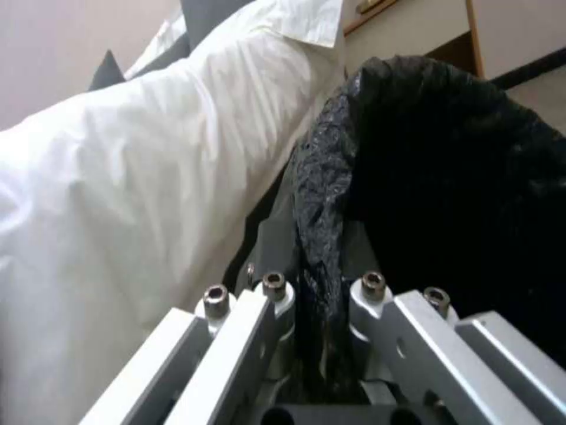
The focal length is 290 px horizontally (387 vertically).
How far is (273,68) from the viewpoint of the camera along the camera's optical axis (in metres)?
0.676

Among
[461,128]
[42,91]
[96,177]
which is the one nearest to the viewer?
[461,128]

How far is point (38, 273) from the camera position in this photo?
0.823 ft

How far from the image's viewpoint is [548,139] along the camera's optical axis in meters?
0.167

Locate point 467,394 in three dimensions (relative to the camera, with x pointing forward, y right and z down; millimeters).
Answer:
(57, 37, 27)

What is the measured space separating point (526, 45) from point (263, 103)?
1055 mm

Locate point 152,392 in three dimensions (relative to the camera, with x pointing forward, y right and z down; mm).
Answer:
(65, -30, 30)

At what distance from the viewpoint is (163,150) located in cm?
39.1

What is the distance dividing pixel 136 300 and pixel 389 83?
0.992 ft

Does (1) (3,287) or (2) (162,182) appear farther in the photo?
(2) (162,182)

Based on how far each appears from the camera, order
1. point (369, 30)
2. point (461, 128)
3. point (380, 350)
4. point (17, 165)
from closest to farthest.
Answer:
point (380, 350) → point (461, 128) → point (17, 165) → point (369, 30)

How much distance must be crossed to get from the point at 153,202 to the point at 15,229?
0.437 feet

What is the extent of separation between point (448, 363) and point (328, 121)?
9.0 cm

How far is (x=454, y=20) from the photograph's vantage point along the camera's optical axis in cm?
83.4

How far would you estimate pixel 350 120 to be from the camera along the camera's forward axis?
0.429ft

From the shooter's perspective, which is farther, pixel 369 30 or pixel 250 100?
pixel 369 30

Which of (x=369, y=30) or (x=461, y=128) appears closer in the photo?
(x=461, y=128)

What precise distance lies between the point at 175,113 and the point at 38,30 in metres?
1.634

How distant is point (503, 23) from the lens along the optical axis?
1034 millimetres

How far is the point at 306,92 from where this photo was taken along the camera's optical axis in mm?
763

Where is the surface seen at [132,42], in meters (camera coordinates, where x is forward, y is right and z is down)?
(1.510, -0.803, -0.687)

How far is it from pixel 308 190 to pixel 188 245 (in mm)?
304

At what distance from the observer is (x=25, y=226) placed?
255mm
